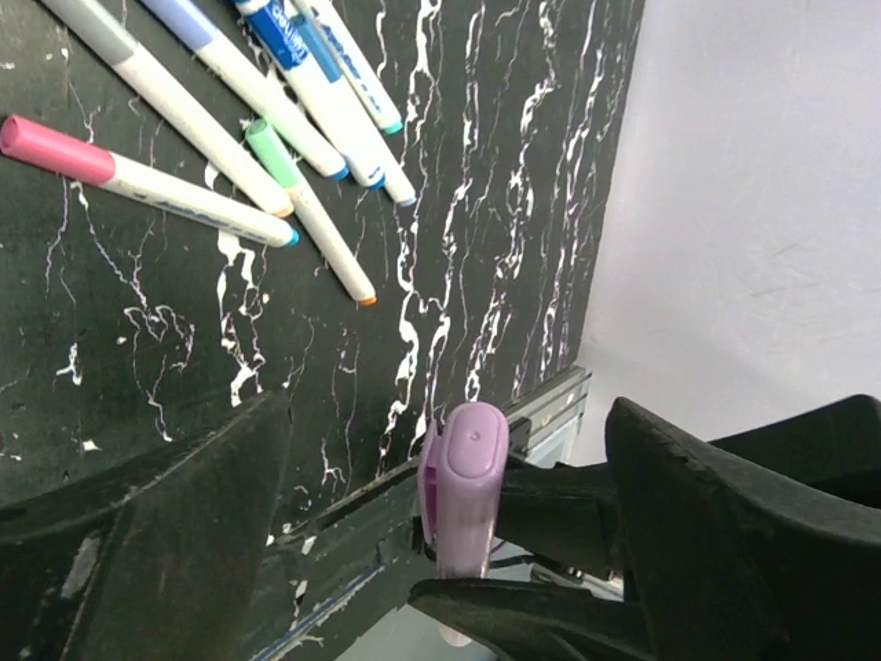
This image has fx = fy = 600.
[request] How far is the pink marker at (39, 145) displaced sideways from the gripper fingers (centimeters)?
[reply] 12.6cm left
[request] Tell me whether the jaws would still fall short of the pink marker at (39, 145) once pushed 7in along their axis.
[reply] no
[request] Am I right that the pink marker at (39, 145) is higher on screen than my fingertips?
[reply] yes
